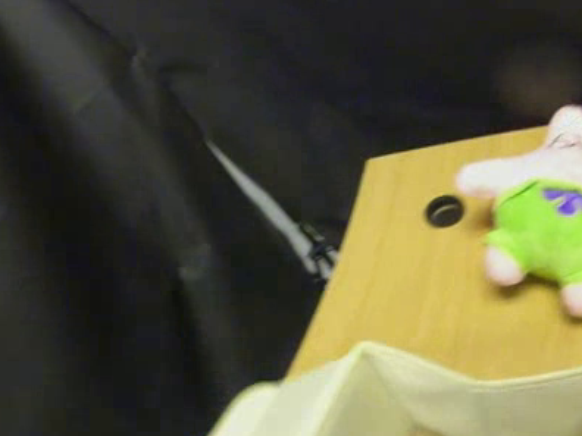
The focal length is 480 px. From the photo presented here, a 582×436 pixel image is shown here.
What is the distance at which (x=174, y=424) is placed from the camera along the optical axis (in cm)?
85.3

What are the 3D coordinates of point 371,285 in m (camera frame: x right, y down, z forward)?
(0.106, 0.094, 0.611)

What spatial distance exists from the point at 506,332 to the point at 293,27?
61.8 cm

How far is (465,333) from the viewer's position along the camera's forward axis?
0.477 m

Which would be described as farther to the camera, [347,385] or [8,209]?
[8,209]

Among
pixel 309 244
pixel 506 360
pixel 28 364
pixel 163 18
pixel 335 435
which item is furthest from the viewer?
pixel 309 244

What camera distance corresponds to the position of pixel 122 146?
83.9 centimetres

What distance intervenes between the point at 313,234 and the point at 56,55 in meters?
0.723

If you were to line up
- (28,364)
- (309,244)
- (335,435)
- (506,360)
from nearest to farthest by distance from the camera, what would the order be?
(335,435) < (506,360) < (28,364) < (309,244)

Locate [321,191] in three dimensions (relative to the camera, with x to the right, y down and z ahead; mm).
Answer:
(69, -66, 1064)

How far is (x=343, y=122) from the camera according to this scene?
2.977 ft

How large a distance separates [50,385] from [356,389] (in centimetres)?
59.9

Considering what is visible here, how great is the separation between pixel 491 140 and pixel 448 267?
0.242m

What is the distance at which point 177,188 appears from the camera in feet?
2.950

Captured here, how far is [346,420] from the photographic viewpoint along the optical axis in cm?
30.5

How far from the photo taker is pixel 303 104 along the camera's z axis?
90.6 centimetres

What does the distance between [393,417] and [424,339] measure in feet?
0.546

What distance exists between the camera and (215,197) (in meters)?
0.990

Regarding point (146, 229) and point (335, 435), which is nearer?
point (335, 435)

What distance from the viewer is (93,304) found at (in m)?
0.771

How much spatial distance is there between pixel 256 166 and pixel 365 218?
407 mm

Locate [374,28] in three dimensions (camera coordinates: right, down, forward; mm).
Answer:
(159, -340, 715)
